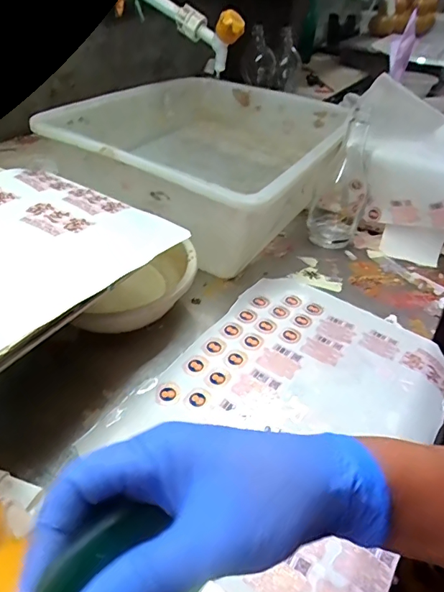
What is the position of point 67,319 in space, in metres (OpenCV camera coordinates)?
(-0.129, 0.019, 0.382)

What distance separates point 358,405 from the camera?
0.492 meters

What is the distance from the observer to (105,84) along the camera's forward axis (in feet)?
3.520

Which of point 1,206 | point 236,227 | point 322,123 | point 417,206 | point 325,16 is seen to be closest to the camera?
point 1,206

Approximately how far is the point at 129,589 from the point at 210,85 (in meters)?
0.915

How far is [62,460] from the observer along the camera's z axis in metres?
0.416

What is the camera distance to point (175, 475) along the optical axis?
19.0cm

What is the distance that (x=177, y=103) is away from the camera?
86.5 centimetres

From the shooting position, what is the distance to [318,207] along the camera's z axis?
787 mm

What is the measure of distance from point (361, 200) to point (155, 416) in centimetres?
48.7

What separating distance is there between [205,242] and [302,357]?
0.196 m

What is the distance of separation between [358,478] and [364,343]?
1.225 feet

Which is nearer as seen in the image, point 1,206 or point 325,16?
point 1,206

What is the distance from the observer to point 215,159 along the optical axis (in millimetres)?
824

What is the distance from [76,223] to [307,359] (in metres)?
0.295

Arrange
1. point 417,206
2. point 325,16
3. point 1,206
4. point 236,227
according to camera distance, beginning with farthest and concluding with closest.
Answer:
1. point 325,16
2. point 417,206
3. point 236,227
4. point 1,206

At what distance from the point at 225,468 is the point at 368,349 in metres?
0.399

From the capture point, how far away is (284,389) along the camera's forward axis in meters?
0.491

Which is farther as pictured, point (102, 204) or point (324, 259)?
point (324, 259)

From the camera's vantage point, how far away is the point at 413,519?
0.222m

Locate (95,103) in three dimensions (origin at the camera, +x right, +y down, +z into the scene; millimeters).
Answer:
(-193, -293, 696)

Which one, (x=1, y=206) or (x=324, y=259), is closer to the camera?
(x=1, y=206)

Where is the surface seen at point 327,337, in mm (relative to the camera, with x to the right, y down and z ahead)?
(129, 50, 558)
